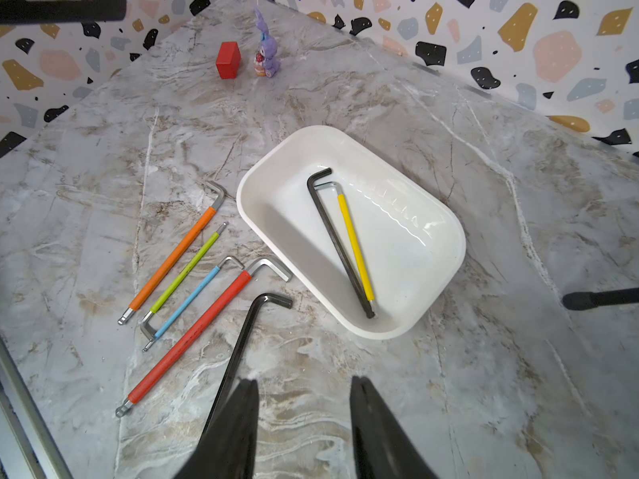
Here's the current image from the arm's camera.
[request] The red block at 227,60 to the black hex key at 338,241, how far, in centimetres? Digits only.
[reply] 37.8
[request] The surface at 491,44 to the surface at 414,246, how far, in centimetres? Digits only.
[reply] 33.1
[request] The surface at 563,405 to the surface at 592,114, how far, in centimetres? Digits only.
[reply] 37.6
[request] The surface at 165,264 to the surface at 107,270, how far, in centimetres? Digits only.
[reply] 9.0
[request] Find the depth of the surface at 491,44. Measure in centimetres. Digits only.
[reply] 42.5
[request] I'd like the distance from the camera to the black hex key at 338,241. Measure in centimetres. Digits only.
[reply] 34.9
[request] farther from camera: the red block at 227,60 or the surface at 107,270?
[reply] red block at 227,60
